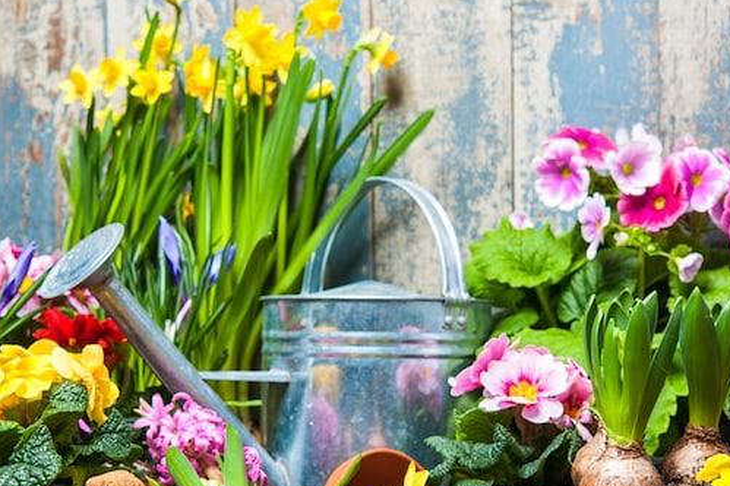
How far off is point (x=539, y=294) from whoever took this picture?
1.39m
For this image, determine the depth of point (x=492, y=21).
1.46m
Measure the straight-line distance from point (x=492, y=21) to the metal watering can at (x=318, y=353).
0.31m
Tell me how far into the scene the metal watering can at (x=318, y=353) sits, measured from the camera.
1.31m
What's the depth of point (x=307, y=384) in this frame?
1.32m
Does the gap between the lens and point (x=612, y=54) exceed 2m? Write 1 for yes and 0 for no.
0
